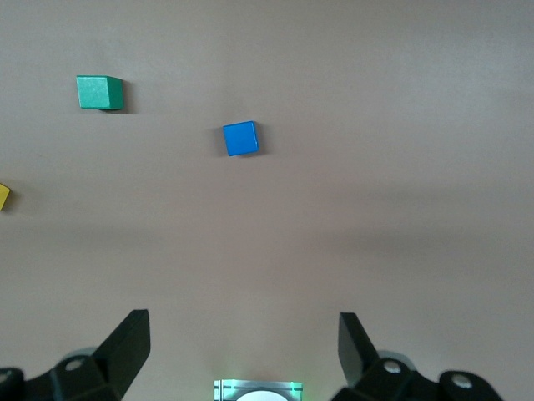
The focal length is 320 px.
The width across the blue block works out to 2.2 inches.
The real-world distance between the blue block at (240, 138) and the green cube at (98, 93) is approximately 9.1 inches.
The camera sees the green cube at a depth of 19.7 inches.
